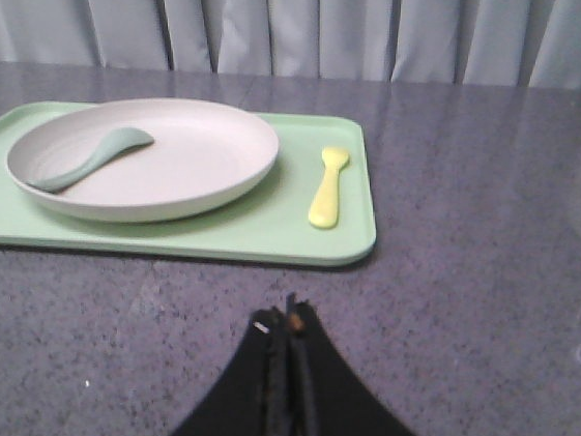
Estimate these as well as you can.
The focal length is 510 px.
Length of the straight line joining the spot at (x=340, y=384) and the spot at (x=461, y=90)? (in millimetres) It's about 690 millimetres.
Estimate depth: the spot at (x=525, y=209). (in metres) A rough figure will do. Looks like 0.42 metres.
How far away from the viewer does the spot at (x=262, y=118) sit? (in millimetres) It's 564 millimetres away.
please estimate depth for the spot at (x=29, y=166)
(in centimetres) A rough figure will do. That's 43 centimetres.
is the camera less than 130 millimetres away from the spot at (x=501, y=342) No.
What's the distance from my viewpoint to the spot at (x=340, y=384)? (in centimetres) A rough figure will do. About 8 centimetres from the camera.
